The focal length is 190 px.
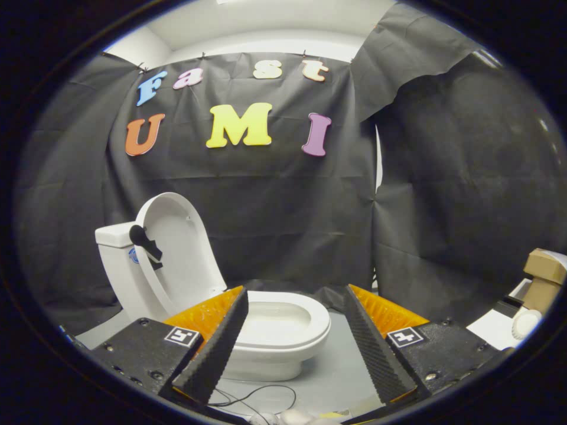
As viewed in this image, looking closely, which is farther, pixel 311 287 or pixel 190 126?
pixel 311 287

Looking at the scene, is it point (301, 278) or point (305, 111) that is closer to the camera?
point (305, 111)

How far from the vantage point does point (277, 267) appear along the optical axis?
3.970 ft

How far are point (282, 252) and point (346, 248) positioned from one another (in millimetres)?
406

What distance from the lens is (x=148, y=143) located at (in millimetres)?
906

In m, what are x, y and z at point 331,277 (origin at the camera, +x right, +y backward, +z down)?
(0.310, -1.171, 0.494)

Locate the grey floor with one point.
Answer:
(332, 372)

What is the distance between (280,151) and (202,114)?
0.581m

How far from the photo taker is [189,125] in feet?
3.107

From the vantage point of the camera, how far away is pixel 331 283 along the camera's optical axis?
117.1 cm

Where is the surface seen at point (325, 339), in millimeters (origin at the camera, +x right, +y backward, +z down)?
(103, -387, 391)

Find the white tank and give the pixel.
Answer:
(120, 265)

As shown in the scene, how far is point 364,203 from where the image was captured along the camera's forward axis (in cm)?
104.0

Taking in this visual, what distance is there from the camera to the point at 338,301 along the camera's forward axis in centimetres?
111.2

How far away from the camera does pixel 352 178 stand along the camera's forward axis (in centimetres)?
104.3

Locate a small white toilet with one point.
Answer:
(276,330)

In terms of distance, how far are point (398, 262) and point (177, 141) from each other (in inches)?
56.65

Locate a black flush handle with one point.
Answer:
(143, 241)

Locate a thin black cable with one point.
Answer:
(253, 391)

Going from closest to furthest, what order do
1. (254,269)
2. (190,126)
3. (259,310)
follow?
(259,310) < (190,126) < (254,269)

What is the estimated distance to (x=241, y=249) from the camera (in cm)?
116.6

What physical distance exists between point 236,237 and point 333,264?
2.123 ft
